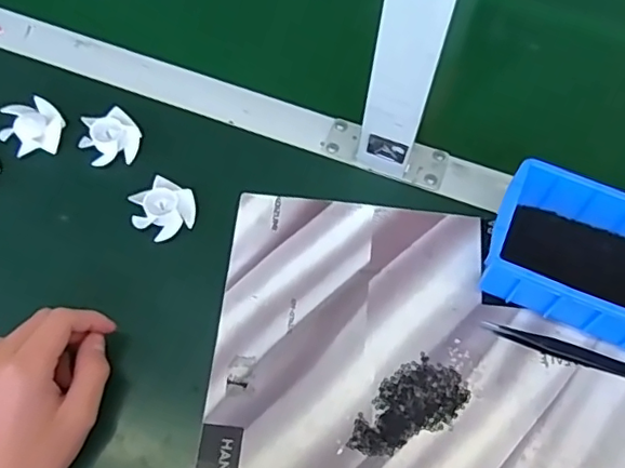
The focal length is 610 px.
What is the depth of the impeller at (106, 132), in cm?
47.8
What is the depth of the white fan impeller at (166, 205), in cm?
45.5
